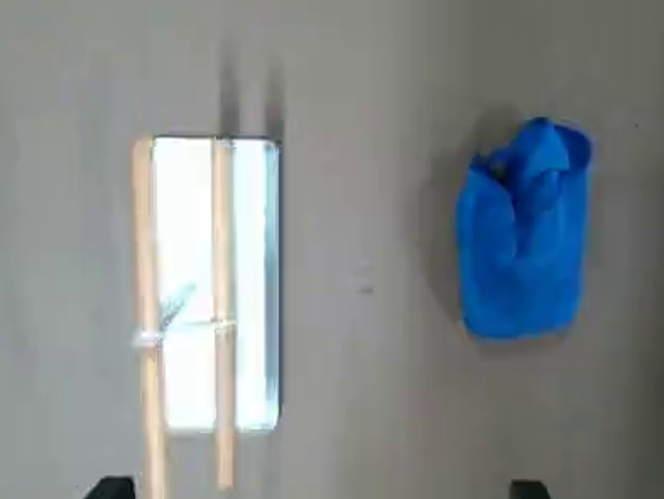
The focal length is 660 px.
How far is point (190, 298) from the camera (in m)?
0.523
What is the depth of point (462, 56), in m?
0.507
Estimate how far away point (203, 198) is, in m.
0.514
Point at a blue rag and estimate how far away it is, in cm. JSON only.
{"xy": [521, 208], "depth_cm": 50.4}
